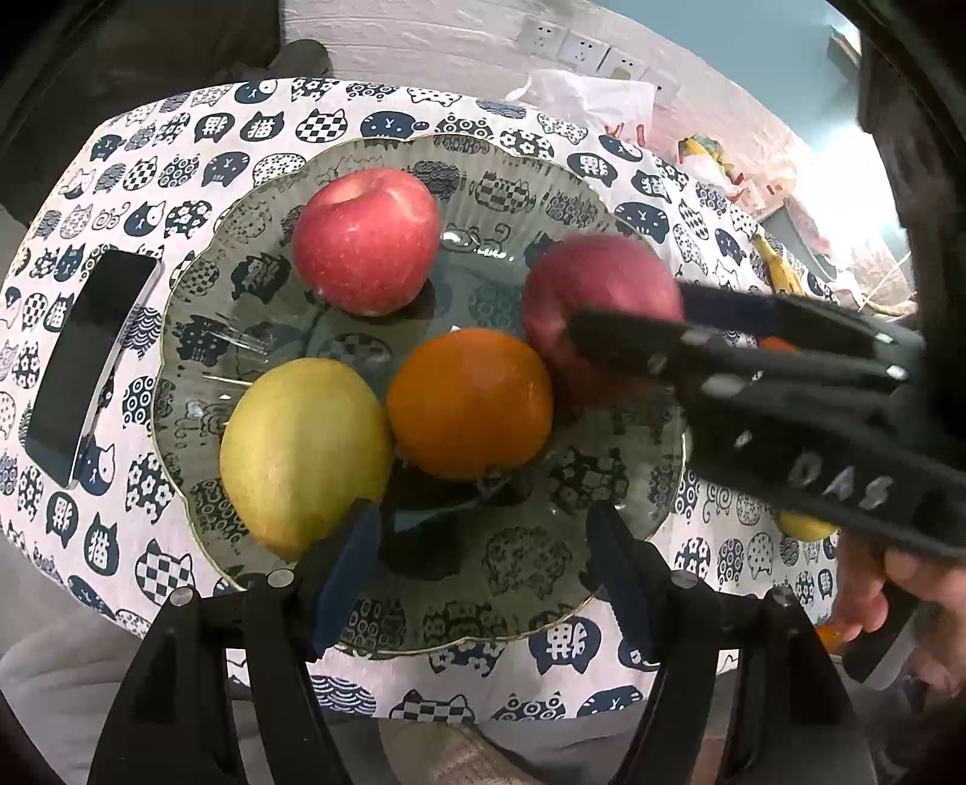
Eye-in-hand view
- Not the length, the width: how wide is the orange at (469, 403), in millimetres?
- 61mm
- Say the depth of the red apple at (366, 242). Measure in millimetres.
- 136mm
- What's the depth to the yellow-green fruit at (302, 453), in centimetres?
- 10.7cm
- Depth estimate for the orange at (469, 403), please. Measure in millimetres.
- 123mm
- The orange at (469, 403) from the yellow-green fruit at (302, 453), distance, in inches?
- 2.3in
